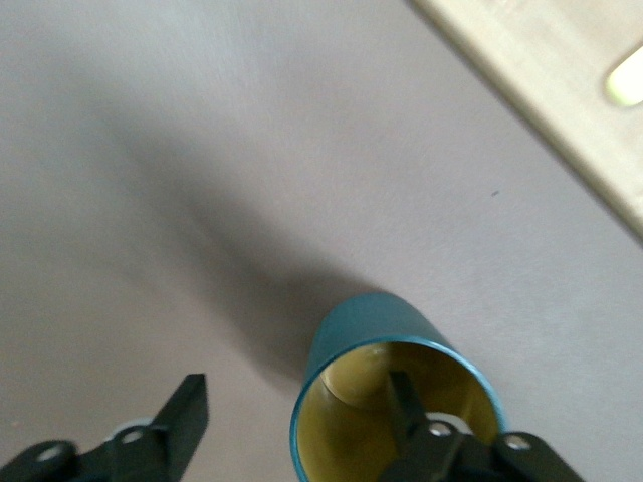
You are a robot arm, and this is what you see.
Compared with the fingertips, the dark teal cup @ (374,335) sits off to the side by 0.030m right.
